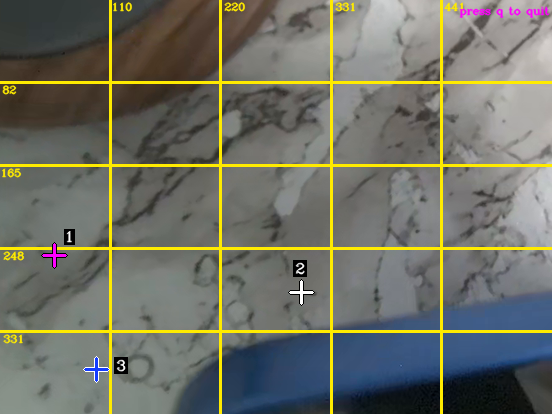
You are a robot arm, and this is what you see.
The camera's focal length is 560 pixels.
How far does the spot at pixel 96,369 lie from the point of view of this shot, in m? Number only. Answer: 0.125
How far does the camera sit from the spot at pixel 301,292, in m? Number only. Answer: 0.114
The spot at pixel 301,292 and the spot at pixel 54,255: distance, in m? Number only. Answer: 0.042
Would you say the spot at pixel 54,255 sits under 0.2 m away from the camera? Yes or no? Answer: Yes.
